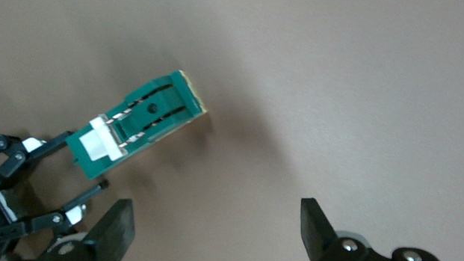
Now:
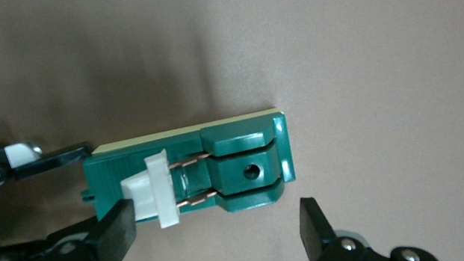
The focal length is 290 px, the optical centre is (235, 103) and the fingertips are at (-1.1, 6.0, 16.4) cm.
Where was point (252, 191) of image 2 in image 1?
[158, 120]
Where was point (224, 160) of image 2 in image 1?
[134, 106]
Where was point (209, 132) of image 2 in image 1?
[130, 95]
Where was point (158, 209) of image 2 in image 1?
[106, 149]
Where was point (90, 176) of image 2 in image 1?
[71, 145]
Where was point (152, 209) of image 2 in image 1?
[103, 151]
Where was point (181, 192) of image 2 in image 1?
[123, 138]
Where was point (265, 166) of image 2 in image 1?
[160, 101]
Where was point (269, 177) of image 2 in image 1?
[165, 107]
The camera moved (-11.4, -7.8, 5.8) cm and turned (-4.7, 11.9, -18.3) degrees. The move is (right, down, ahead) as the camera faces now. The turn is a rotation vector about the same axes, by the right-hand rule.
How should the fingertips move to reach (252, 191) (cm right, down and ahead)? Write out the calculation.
Same point in image 1: (158, 120)
Lens distortion: small
Without the rotation = (158, 120) rotated by (4.7, -11.9, 18.3) degrees = (92, 60)
Parallax in x = 92 − 252 = -160 px
Pixels from centre = 92 − 235 = -143 px
Depth = (focal length × move right − pixels from centre × move ahead) ÷ parallax = (290 × (-11.4) − (-143) × 5.8) ÷ (-160) = (-3306 − (-829.4)) ÷ (-160) = -2476.6 ÷ (-160) = 15.5 cm
Right of the camera = (x − centre x) × depth ÷ focal length = (252 − 235) × 15.5 ÷ 290 = 0.9 cm
Down from the camera = (y − centre y) × depth ÷ focal length = (191 − 103) × 15.5 ÷ 290 = 4.7 cm
Offset = (right, down, depth) − fingertips = (0.9, 4.7, 15.5) − (-1.1, 6.0, 16.4) = (2.0, -1.3, -0.9) cm
Would closing now pinch that exact spot? maybe
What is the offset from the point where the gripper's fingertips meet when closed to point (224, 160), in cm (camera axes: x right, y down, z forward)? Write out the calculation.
Same point in image 1: (134, 106)
Lens distortion: small
Without the rotation = (134, 106) rotated by (4.7, -11.9, 18.3) degrees = (69, 36)
Parallax in x = 69 − 224 = -155 px
Pixels from centre = 69 − 235 = -166 px
Depth = (focal length × move right − pixels from centre × move ahead) ÷ parallax = (290 × (-11.4) − (-166) × 5.8) ÷ (-155) = (-3306 − (-962.8)) ÷ (-155) = -2343.2 ÷ (-155) = 15.1 cm
Right of the camera = (x − centre x) × depth ÷ focal length = (224 − 235) × 15.1 ÷ 290 = -0.6 cm
Down from the camera = (y − centre y) × depth ÷ focal length = (160 − 103) × 15.1 ÷ 290 = 3.0 cm
Offset = (right, down, depth) − fingertips = (-0.6, 3.0, 15.1) − (-1.1, 6.0, 16.4) = (0.5, -3.0, -1.3) cm
Would closing now pinch that exact spot? no
